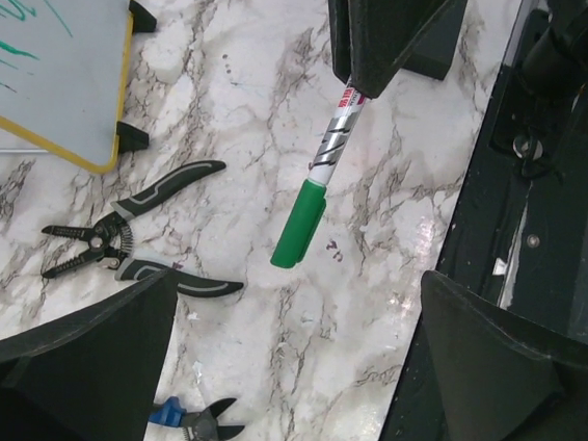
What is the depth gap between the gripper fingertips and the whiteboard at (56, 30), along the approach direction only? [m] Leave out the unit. 0.242
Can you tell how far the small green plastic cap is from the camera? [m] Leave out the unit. 0.178
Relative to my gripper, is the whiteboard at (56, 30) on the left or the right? left
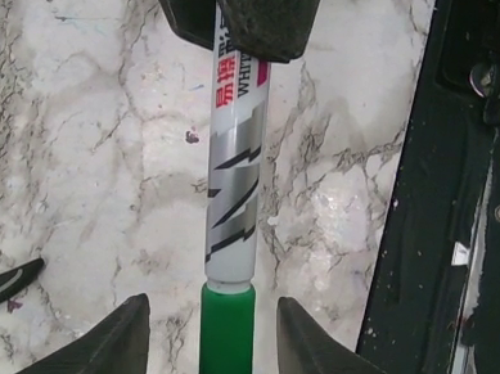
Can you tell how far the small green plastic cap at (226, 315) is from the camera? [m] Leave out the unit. 0.097
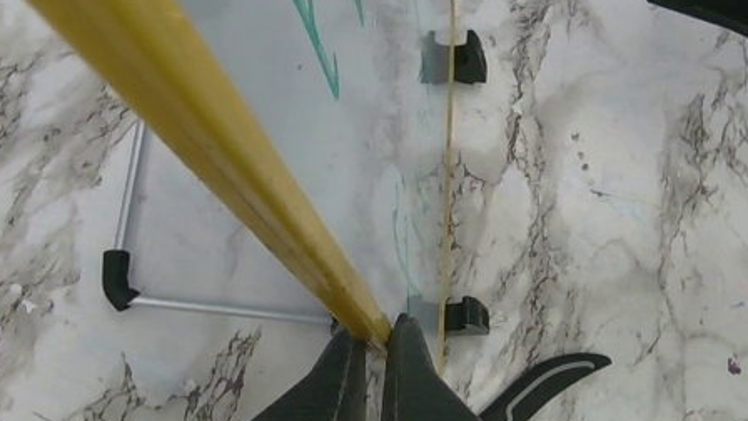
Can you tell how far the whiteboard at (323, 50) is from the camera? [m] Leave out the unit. 0.107
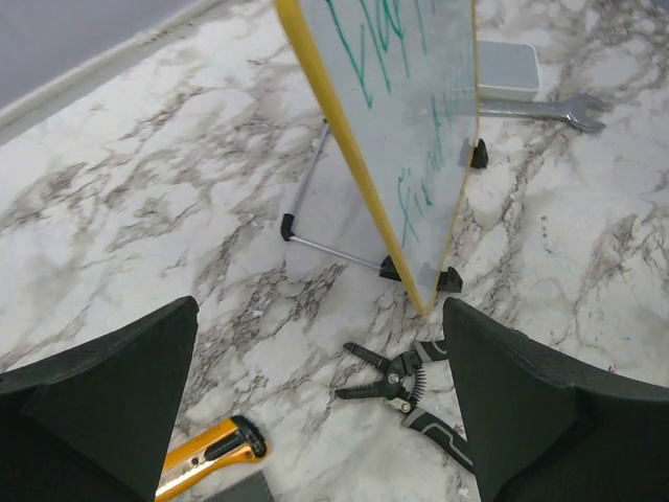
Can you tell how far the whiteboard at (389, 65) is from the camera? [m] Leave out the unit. 0.182
